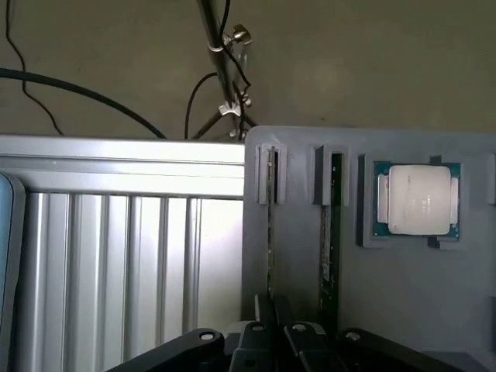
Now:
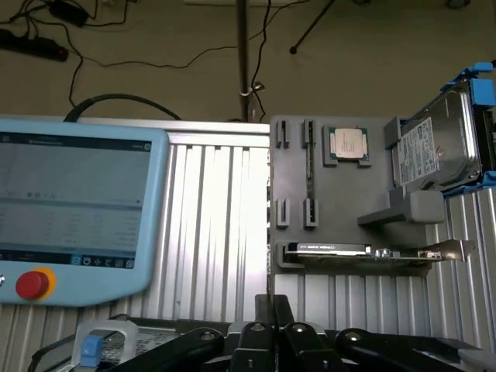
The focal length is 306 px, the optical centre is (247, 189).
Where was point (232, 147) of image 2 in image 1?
[164, 197]
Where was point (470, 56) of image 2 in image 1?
out of view
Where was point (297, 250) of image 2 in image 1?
out of view
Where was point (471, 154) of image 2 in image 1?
out of view
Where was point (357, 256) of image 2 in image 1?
out of view
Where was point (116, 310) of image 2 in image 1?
out of view
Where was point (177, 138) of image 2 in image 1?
[48, 176]
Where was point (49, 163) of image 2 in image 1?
out of view
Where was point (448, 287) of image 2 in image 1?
out of view
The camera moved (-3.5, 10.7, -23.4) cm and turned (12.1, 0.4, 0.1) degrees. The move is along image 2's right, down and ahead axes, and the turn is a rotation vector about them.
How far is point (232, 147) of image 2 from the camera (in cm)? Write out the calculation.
Same point in image 1: (164, 197)
Lens distortion: small
With the camera's turn undone = (164, 197) rotated by (-12.1, -0.4, -0.1) degrees = (159, 263)
Disparity in y = 263 - 147 = 116 px
Pixels from centre = 263 - 189 = 74 px
Depth = (focal length × move down - pixels from centre × move ahead) / disparity = (306 × 10.7 - 74 × (-23.4)) / 116 = (3274.2 - (-1731.6)) / 116 = 5005.8 / 116 = 43.2 cm
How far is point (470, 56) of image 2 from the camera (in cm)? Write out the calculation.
Same point in image 1: out of view, so can't triangulate
Estimated depth ≈ 143.2 cm
